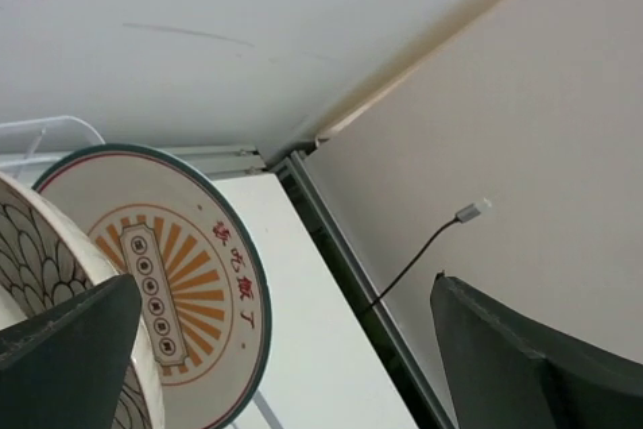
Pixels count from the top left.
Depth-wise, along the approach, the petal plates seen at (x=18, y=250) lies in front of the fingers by 6.1 centimetres.
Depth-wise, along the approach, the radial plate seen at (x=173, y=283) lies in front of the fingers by 10.7 centimetres.
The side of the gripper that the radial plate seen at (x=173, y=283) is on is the left.
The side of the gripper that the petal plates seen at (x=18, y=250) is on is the left.
